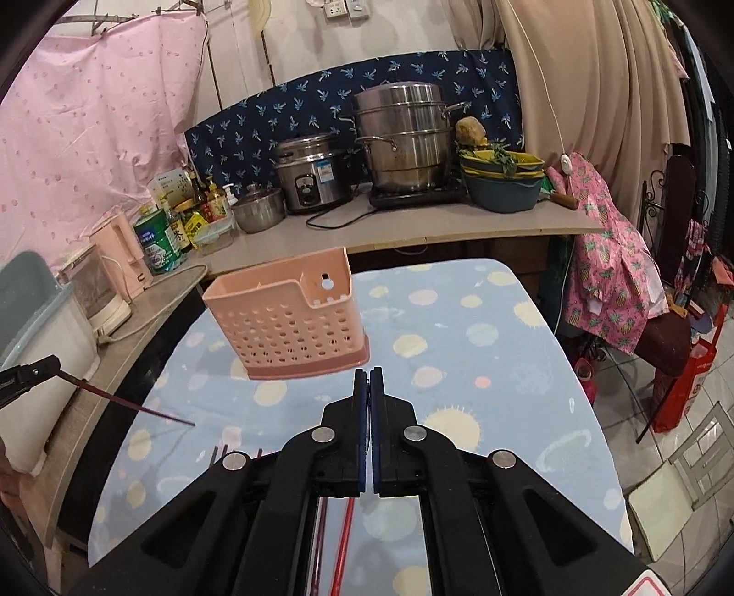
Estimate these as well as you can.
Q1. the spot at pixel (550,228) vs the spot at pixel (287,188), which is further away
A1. the spot at pixel (287,188)

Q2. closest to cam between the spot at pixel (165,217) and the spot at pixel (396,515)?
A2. the spot at pixel (396,515)

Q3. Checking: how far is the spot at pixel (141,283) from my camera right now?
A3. 64.6 cm

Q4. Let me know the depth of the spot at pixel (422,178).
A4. 73.6 cm

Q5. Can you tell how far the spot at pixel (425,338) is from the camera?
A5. 39.4 cm

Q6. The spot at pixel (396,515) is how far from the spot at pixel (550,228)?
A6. 65.7 cm

